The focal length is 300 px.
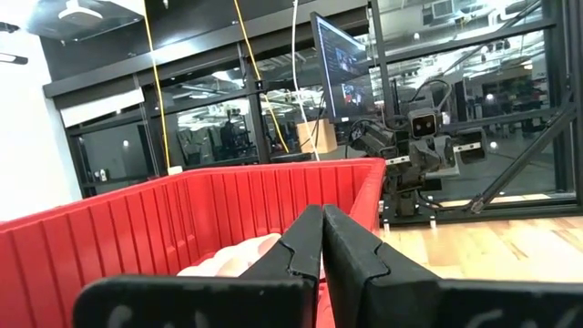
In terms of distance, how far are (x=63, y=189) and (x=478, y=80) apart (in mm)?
5324

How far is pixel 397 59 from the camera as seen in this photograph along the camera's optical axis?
326.6cm

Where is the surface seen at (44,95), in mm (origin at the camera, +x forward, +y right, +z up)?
(3817, -3277, 943)

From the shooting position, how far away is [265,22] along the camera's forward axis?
2866 millimetres

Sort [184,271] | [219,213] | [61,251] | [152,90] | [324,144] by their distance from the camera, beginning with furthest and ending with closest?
[152,90] > [324,144] > [219,213] > [184,271] > [61,251]

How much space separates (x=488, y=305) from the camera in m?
0.035

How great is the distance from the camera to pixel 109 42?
11.529 feet

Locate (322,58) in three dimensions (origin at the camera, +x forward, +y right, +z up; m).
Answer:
(0.997, 0.094, 0.367)

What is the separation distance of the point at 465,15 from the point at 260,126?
2.928 m

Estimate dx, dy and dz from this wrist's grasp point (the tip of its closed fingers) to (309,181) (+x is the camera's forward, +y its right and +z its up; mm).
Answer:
(496, 20, -11)

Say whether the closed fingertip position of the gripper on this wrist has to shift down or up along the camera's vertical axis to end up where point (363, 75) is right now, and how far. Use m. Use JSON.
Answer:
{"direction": "up", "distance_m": 0.441}

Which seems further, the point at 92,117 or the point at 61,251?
the point at 92,117

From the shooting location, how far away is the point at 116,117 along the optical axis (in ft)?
12.573

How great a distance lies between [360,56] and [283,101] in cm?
155.2

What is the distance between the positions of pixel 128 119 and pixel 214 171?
3718 millimetres

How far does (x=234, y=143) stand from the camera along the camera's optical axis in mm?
3715

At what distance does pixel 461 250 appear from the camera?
1.889ft

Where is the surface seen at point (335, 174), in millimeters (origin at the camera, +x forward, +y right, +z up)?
(584, 82, -14)

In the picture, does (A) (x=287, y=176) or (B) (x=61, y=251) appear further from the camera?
(A) (x=287, y=176)

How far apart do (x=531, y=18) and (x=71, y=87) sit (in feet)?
17.353

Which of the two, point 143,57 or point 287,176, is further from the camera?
point 143,57

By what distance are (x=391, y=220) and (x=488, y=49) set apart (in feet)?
10.800

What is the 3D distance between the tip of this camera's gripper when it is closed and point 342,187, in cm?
48.1

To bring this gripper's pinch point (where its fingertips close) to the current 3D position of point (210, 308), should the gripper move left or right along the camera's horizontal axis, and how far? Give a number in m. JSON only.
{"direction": "left", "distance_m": 0.020}

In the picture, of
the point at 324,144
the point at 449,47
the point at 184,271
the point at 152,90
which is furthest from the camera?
the point at 152,90

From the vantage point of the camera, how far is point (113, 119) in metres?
3.846

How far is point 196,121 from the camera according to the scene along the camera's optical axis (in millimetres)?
3811
